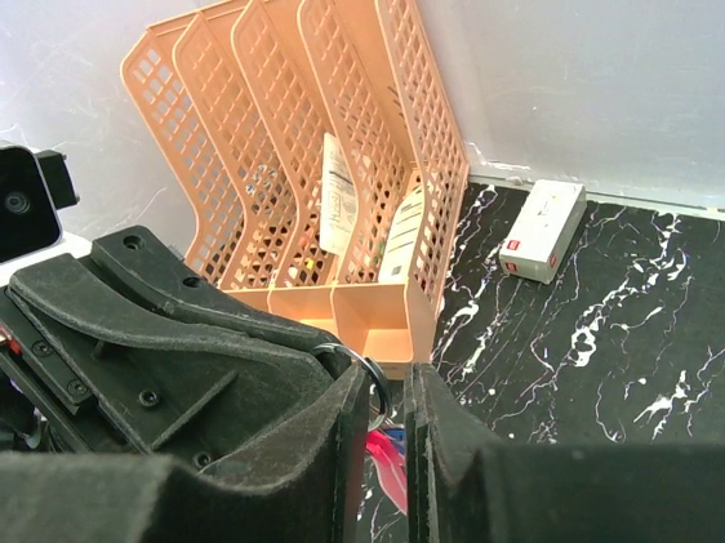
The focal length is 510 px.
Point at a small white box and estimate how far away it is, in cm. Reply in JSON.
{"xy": [534, 248], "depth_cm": 52.7}
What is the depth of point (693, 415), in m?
0.420
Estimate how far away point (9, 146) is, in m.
0.187
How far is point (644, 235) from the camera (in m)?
0.529
